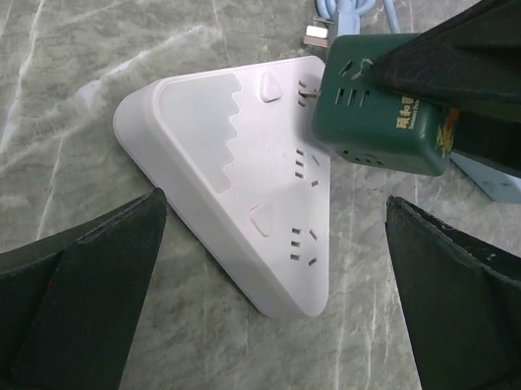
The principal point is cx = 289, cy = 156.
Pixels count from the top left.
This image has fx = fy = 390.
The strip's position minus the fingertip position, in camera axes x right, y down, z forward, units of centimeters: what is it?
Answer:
(-3.2, -2.2, 0.3)
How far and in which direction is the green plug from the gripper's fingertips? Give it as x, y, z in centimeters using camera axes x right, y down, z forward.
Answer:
(4.5, -3.8, 1.7)
